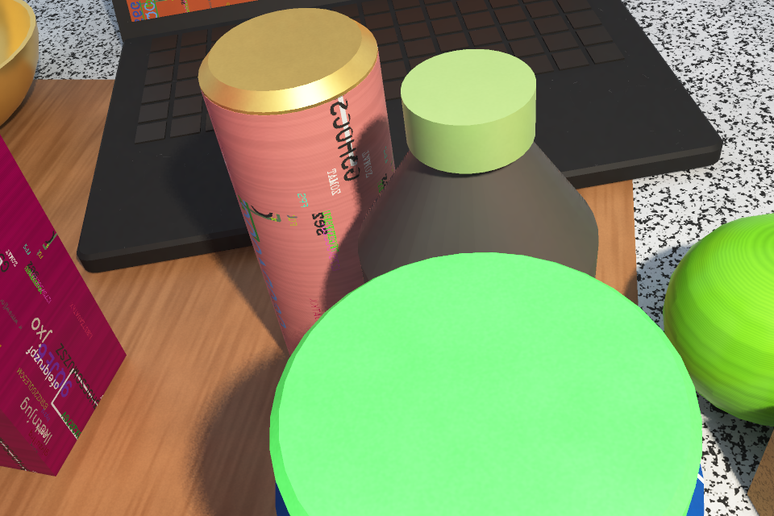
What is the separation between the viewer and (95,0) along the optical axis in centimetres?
57.4

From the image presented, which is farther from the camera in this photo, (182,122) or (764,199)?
(182,122)

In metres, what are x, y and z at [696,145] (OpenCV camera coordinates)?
(0.142, -0.052, 0.363)

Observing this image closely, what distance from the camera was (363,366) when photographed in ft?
0.449

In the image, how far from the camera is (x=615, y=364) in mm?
131

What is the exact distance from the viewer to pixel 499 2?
1.560 ft

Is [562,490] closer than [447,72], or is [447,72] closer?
[562,490]

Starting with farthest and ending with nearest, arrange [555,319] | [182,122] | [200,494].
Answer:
1. [182,122]
2. [200,494]
3. [555,319]

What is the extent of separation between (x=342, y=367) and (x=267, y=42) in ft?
0.418

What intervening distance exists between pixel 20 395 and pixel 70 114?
0.247 meters

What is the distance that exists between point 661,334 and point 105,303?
27.9 centimetres

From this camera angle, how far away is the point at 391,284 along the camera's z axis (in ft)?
0.491

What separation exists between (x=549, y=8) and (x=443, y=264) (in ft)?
1.165

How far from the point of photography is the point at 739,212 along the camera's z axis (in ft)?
1.137

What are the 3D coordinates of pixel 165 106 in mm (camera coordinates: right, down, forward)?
(-123, -84, 438)

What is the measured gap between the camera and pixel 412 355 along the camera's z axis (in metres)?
0.137

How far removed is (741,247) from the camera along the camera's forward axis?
248 millimetres
